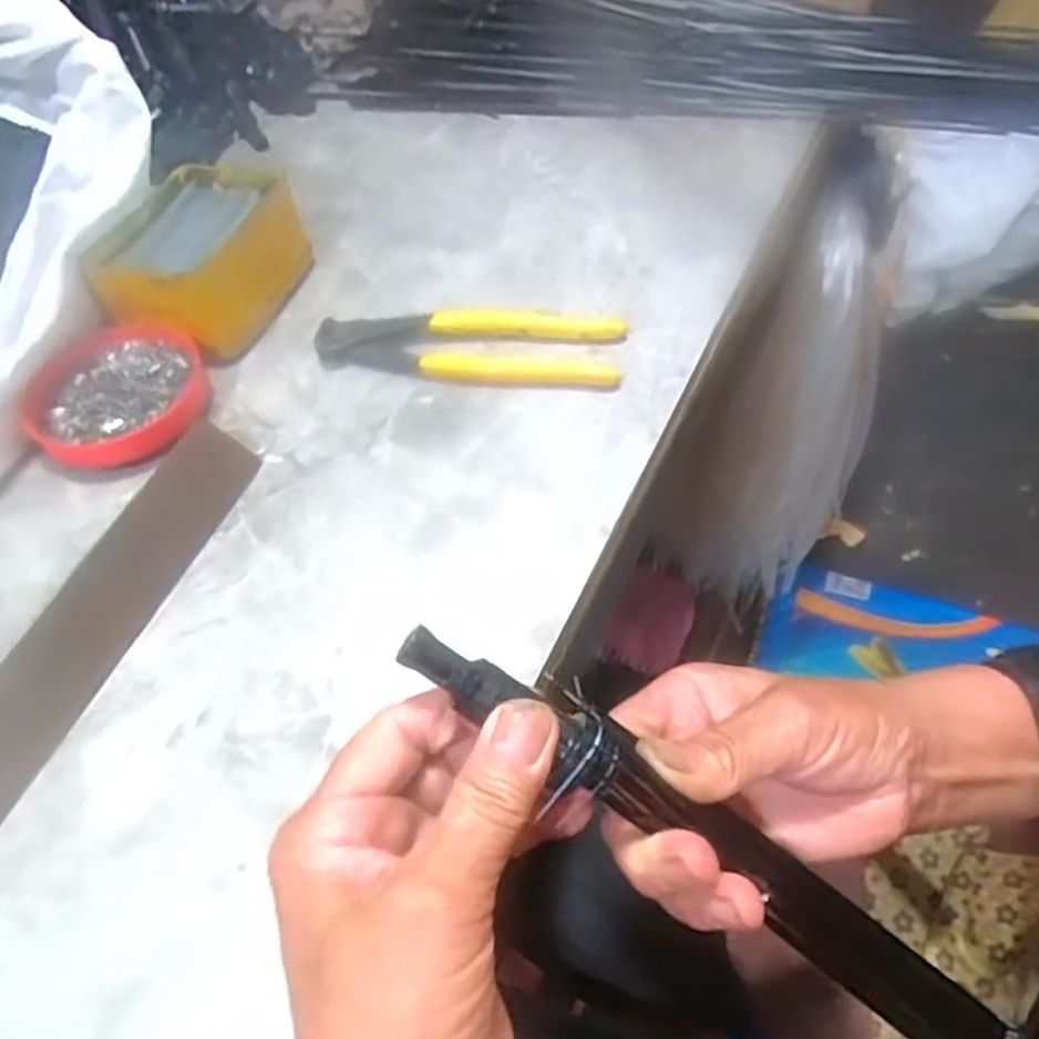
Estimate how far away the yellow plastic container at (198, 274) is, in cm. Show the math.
Opposite edges: (120, 322), (274, 169)
Real span across the line of sight ≈ 12.6 cm
Apparent span = √((274 - 120)² + (322 - 169)²) = 217 px
Focal length ≈ 850 px
Distance from the camera = focal length · real span / apparent span = 850 · 12.6 / 217 = 49.4 cm
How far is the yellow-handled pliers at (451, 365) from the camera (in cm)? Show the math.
Opposite edges: (320, 323), (622, 340)
Real span across the line of sight ≈ 16.4 cm
Apparent span = √((622 - 320)² + (340 - 323)²) = 302 px
Distance from the camera = focal length · real span / apparent span = 850 · 16.4 / 302 = 46.2 cm
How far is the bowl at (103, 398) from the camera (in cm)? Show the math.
Opposite edges: (22, 398), (210, 397)
Real span across the line of sight ≈ 9.9 cm
Apparent span = √((210 - 22)² + (398 - 397)²) = 188 px
Distance from the camera = focal length · real span / apparent span = 850 · 9.9 / 188 = 44.8 cm
